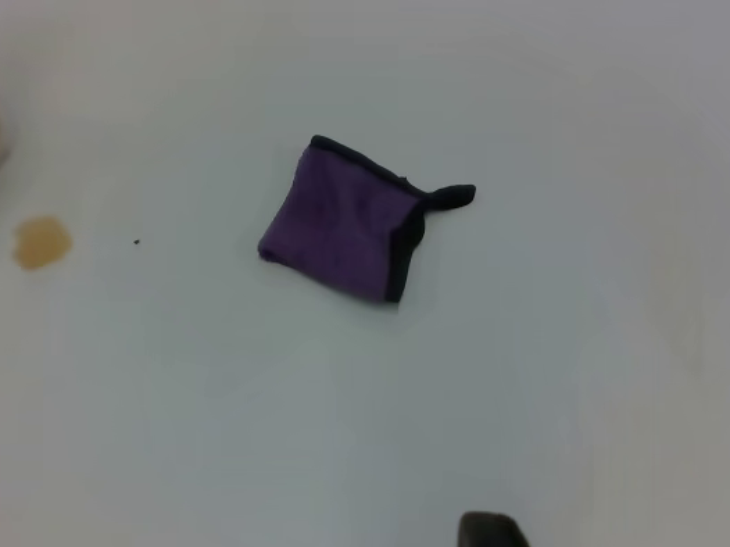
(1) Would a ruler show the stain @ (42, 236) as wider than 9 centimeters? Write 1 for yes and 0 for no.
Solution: 0
